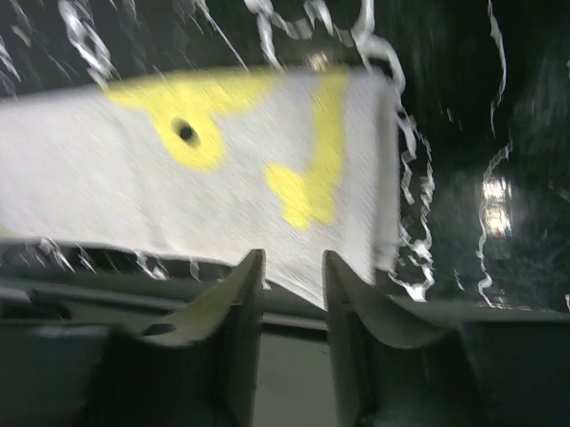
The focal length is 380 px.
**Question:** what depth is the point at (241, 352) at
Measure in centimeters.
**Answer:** About 8.4 cm.

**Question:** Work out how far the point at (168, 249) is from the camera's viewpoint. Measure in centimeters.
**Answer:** Its depth is about 29.7 cm.

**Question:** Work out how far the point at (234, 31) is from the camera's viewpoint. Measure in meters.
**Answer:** Roughly 0.196 m from the viewpoint.

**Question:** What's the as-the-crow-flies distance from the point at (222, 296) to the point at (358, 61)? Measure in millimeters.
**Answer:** Just about 132 mm.

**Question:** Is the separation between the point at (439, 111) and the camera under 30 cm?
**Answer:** Yes.

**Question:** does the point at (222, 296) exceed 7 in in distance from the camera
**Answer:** No.

